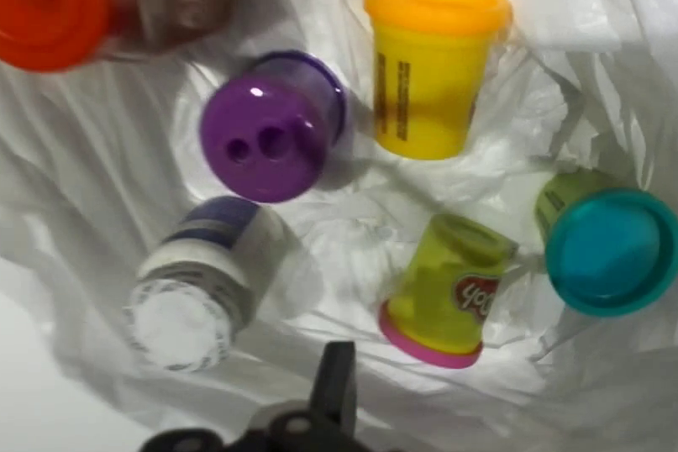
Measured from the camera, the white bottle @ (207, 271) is 22.6 centimeters away.
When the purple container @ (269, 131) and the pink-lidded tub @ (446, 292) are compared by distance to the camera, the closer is the purple container.
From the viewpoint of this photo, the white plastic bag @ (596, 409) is 29.6 centimeters away.
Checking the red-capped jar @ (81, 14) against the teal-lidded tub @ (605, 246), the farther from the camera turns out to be the teal-lidded tub.
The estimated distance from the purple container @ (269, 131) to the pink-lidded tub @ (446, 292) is 9.7 centimeters.
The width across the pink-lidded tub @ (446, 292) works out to 4.1 centimeters.
